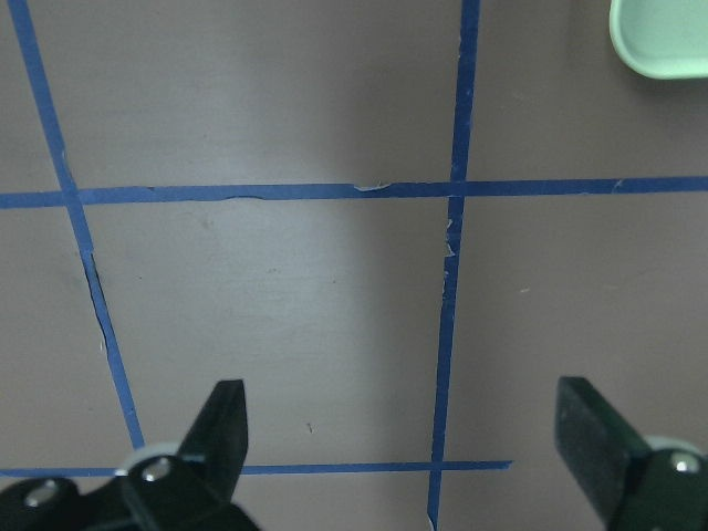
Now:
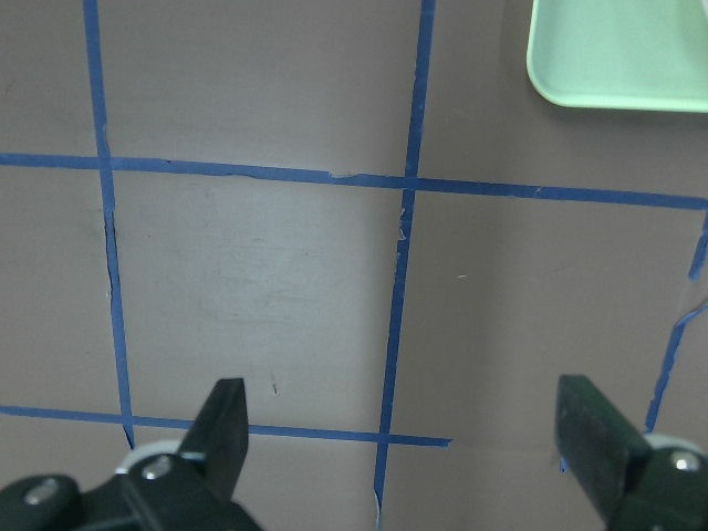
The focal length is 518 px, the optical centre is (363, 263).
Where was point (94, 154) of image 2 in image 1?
[56, 187]
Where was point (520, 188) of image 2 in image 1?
[596, 183]
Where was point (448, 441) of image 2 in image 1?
[509, 463]
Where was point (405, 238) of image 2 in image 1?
[453, 254]
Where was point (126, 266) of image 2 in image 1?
[119, 313]
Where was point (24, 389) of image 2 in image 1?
[25, 451]
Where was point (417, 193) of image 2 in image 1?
[467, 199]
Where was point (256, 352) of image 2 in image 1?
[284, 393]
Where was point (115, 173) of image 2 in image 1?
[87, 208]
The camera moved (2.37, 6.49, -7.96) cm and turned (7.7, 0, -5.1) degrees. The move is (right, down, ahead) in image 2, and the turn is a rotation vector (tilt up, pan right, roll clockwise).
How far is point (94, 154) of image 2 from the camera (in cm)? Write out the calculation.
In image 1: (56, 187)
Lens distortion: small
With the camera's turn undone = (56, 187) rotated by (-7.7, 0, 5.1) degrees = (65, 231)
Disparity in y = 231 - 154 = 77 px
Pixels from centre = 231 - 263 = -32 px
Depth = (focal length * move down - pixels from centre * move ahead) / disparity = (518 * 6.49 - (-32) * (-7.96)) / 77 = (3361.82 - 254.72) / 77 = 3107.1 / 77 = 40.4 cm
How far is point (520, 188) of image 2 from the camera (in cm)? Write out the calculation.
In image 1: (596, 183)
Lens distortion: small
With the camera's turn undone = (596, 183) rotated by (-7.7, 0, 5.1) degrees = (597, 274)
Disparity in y = 274 - 188 = 86 px
Pixels from centre = 274 - 263 = 11 px
Depth = (focal length * move down - pixels from centre * move ahead) / disparity = (518 * 6.49 - 11 * (-7.96)) / 86 = (3361.82 - (-87.56)) / 86 = 3449.38 / 86 = 40.1 cm
